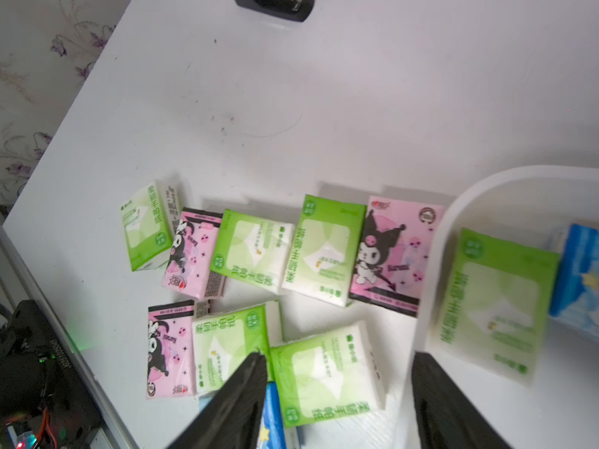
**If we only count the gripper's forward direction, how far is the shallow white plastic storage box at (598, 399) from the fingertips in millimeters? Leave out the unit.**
29

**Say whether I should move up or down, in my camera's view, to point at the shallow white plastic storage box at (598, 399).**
down

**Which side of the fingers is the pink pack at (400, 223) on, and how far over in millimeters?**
right 46

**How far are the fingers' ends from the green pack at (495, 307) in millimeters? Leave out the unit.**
108

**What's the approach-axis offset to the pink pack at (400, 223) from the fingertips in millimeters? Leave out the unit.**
94

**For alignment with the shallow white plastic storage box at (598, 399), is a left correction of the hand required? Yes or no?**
No

